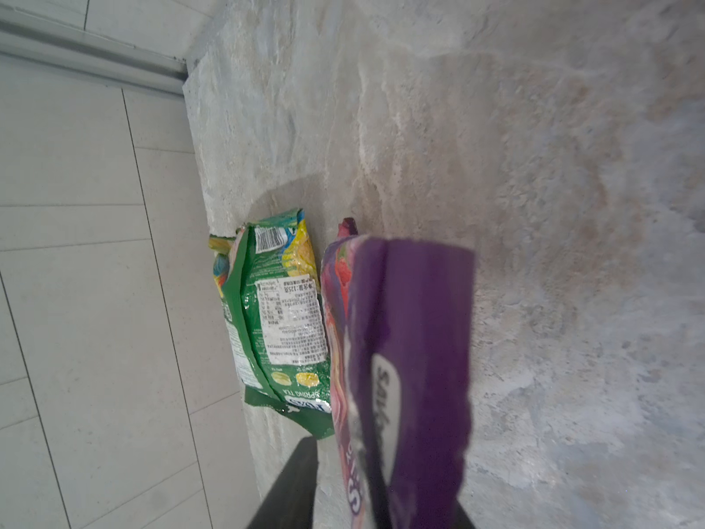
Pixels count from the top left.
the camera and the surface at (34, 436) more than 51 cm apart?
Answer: No.
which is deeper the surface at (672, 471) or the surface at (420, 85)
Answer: The surface at (420, 85).
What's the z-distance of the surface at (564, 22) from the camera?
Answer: 10.9 cm.
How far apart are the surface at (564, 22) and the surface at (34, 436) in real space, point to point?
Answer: 46.1 cm.
